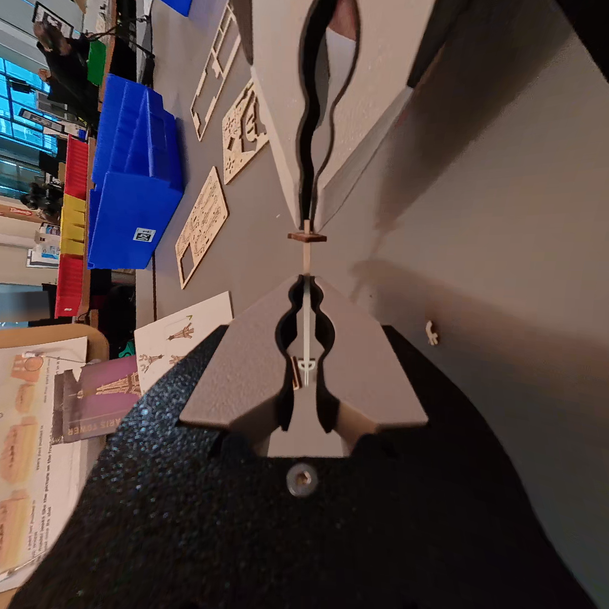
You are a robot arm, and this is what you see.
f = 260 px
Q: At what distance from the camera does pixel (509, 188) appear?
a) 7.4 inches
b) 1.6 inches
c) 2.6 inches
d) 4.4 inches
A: d) 4.4 inches
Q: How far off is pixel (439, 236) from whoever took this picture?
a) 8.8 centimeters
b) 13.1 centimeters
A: b) 13.1 centimeters
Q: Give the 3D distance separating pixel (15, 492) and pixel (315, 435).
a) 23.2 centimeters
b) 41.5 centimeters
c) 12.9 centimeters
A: b) 41.5 centimeters
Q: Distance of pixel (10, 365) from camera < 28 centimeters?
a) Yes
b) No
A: b) No
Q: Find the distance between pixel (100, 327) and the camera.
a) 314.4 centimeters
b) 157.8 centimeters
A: b) 157.8 centimeters
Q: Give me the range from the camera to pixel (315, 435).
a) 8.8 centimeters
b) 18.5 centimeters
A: b) 18.5 centimeters
